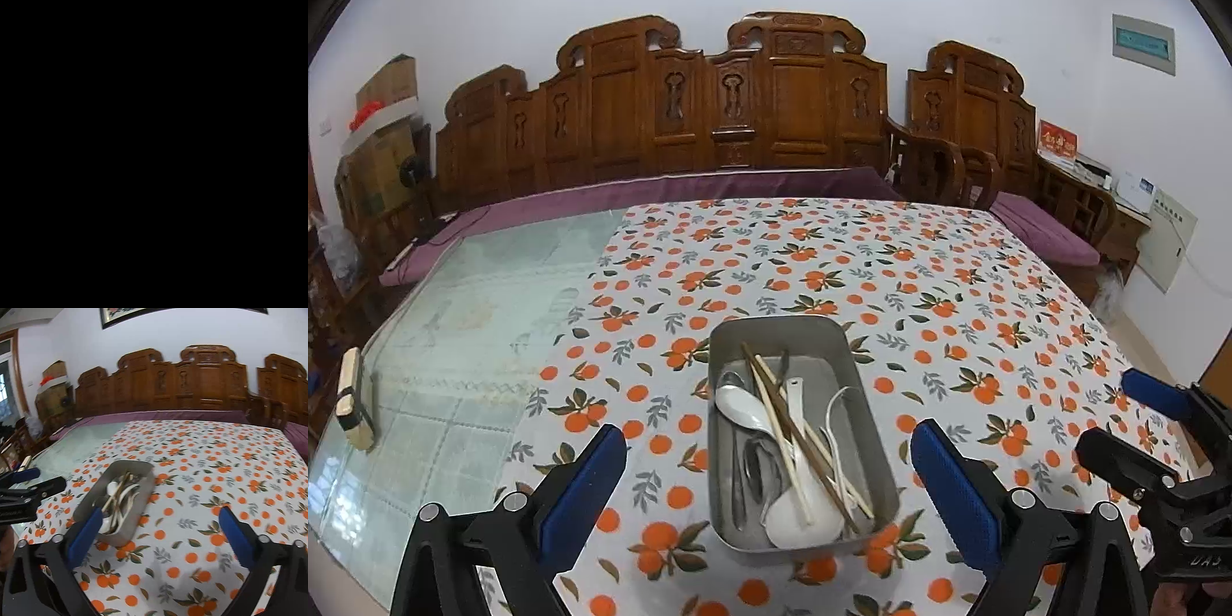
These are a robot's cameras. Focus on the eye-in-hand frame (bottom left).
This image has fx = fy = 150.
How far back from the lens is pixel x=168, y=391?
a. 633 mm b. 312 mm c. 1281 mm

c. 1281 mm

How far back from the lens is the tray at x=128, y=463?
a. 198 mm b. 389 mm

b. 389 mm

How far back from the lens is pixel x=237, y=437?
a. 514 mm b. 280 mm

a. 514 mm

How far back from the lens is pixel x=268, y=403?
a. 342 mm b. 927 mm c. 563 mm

c. 563 mm

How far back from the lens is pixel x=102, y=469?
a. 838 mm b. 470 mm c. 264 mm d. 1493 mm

b. 470 mm

